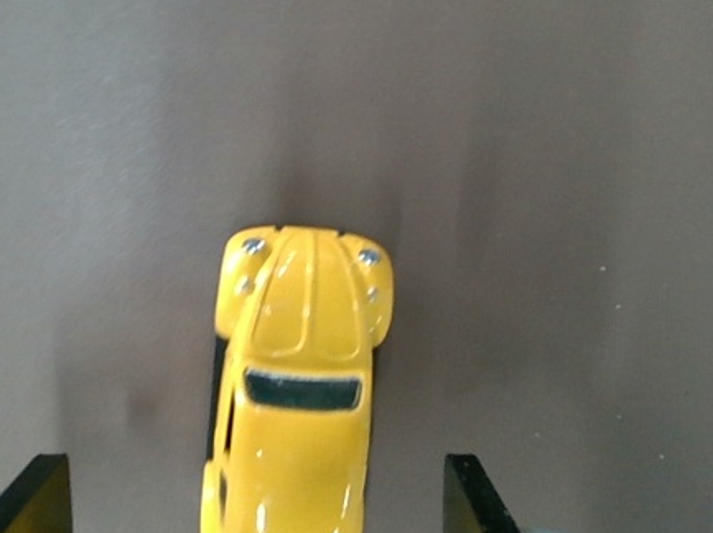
Q1. So if I just push forward from here, do I pass within 33 mm of the yellow beetle car @ (305, 293)? Reply YES or NO.
A1. NO

Q2. how much further does the gripper need to advance to be level with the yellow beetle car @ (305, 293)
Give it in millimetres. Roughly is fine.
A2. 6 mm

